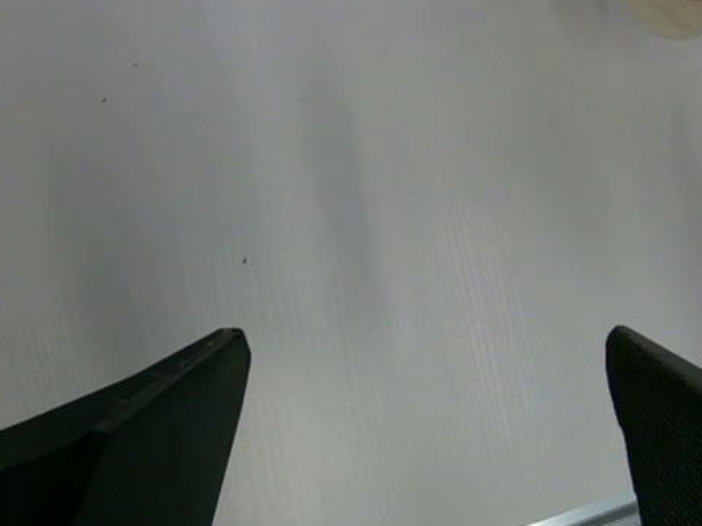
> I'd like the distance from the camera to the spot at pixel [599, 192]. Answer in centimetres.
The camera is separated from the spot at pixel [599, 192] by 38.5 cm.
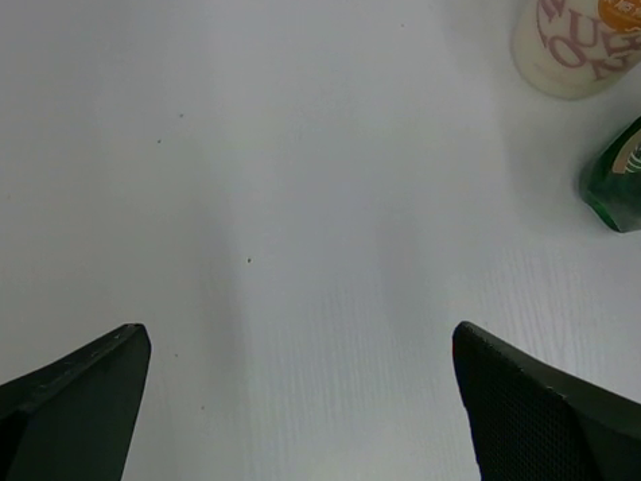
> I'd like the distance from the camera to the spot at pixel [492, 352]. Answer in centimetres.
The camera is separated from the spot at pixel [492, 352] by 11.9 cm.
